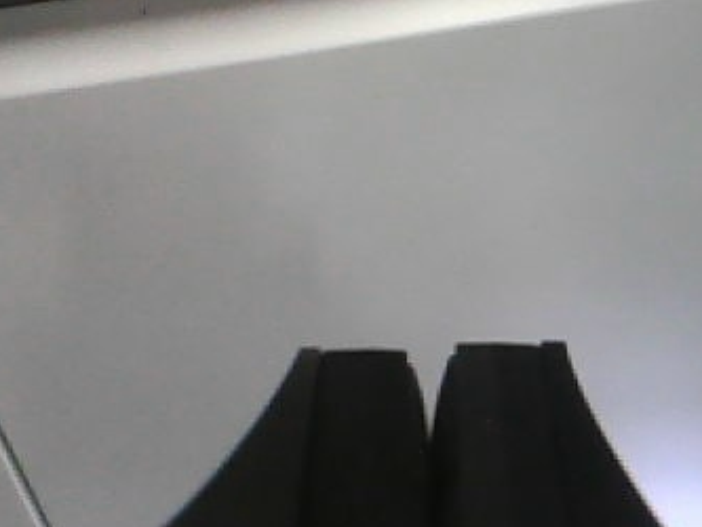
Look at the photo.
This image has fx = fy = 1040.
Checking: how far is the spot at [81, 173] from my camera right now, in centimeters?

Around 30.9 centimeters.

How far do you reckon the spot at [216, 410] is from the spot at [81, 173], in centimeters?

Around 11.5 centimeters.

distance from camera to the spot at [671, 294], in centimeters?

Around 37.2 centimeters.

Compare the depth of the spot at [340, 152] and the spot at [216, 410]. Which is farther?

The spot at [216, 410].

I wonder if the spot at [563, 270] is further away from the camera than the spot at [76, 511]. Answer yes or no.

No.

